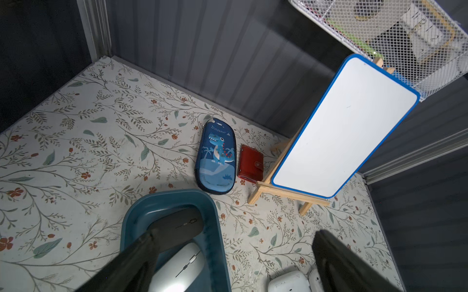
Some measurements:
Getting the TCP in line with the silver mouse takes 0.10 metres to the left and 0.23 metres down.
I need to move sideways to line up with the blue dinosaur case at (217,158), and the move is 0.04 metres to the left.
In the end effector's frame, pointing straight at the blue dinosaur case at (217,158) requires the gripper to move down.
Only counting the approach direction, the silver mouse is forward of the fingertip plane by 0.10 metres.
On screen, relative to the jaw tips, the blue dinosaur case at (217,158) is higher.
